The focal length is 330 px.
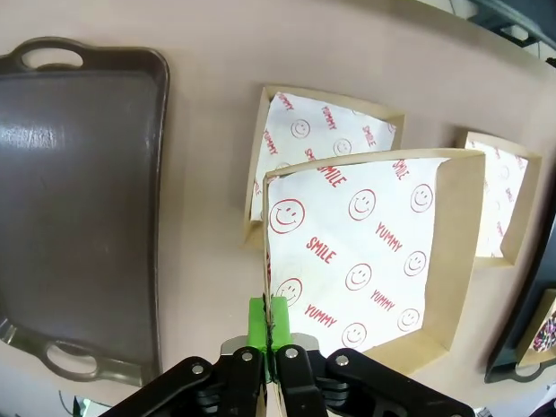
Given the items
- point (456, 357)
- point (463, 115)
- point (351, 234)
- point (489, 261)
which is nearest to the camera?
point (351, 234)

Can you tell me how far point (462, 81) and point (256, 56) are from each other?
22.4cm

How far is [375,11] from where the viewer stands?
0.900ft

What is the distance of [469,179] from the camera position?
0.174 m

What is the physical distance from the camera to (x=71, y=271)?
1.045 ft

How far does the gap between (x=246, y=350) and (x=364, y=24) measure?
0.306 m

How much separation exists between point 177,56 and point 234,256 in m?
0.209

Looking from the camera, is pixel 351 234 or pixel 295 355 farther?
pixel 351 234

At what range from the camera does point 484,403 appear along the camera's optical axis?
46.5 centimetres

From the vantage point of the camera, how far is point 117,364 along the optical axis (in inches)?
14.12

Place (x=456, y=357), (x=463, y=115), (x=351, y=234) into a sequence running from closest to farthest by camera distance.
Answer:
(x=351, y=234) < (x=463, y=115) < (x=456, y=357)

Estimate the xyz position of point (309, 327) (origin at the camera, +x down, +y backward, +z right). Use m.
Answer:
(0.065, -0.169, 0.018)

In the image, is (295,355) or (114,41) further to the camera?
(114,41)

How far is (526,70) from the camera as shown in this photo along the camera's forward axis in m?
0.294

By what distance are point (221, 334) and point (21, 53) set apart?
39.0 centimetres

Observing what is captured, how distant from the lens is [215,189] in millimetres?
313

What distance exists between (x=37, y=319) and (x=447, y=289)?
1.548 feet

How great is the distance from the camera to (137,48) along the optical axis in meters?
0.246

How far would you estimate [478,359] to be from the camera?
0.418 meters

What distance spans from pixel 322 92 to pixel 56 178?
287 millimetres

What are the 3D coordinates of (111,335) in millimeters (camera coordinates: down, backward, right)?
(157, -346, -207)

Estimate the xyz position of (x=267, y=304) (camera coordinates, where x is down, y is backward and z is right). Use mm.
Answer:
(41, -134, -4)

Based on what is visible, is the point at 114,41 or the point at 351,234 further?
the point at 114,41
